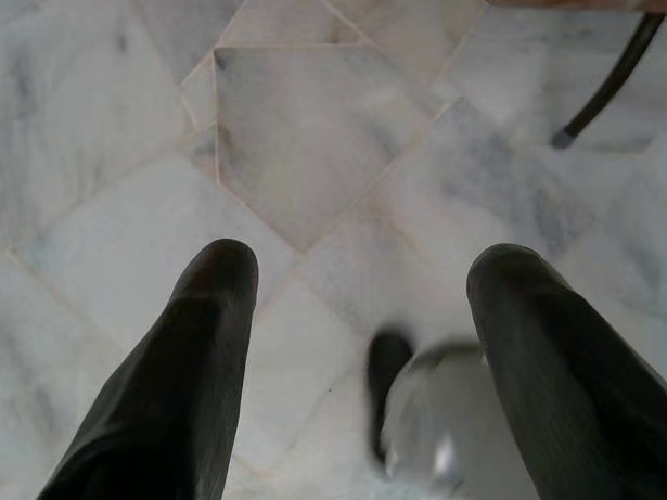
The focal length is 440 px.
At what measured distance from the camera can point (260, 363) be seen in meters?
0.649

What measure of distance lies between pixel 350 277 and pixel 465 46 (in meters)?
0.391

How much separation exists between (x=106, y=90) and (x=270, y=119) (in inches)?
10.50

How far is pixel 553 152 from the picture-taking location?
652 millimetres

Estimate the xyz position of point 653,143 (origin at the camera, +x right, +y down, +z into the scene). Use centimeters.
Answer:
(47.0, -15.6, 64.5)

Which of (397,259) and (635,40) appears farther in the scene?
(397,259)

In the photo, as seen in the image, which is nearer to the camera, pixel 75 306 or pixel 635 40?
pixel 635 40

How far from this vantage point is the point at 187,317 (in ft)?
0.226

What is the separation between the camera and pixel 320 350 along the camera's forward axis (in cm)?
64.6

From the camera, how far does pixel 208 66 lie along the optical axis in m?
0.681

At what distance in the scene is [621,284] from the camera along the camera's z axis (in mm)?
638

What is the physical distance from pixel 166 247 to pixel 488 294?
64.2 centimetres

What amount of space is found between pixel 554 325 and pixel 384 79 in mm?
658

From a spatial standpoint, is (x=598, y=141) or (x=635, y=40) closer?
(x=635, y=40)

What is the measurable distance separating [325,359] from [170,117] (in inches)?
17.27

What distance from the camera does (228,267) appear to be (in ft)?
0.295

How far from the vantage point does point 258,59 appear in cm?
67.8

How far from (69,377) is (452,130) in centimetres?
69.0

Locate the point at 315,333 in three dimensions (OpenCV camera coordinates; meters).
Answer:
(-0.028, 0.122, 0.648)

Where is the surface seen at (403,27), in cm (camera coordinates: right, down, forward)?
(10.7, -34.0, 67.1)

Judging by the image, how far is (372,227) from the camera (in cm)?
65.5
